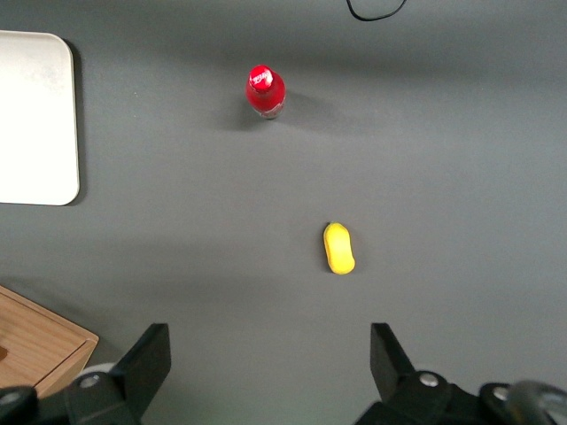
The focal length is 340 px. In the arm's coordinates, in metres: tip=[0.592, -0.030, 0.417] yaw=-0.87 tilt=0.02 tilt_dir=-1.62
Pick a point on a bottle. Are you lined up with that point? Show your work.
Bottle: pixel (264, 88)
Where the gripper would land: (278, 208)
Gap right in the picture ≈ -0.010 m
Gap up in the picture ≈ 0.157 m
Picture right, in the arm's axes = (cos(yaw), sin(yaw)) = (cos(-0.87), sin(-0.87)) = (0.645, -0.764)
Picture up, in the arm's axes = (-sin(yaw), cos(yaw)) = (0.764, 0.645)
Move = gap right · picture right + gap up · picture up = -0.010 · (0.645, -0.764) + 0.157 · (0.764, 0.645) = (0.113, 0.109) m
Target = tip + move = (0.592, -0.030) + (0.113, 0.109) = (0.705, 0.079) m
Length of the move = √(0.113² + 0.109²) = 0.157 m
Lined up (within 0.02 m)? 0.157 ≥ 0.02, so no
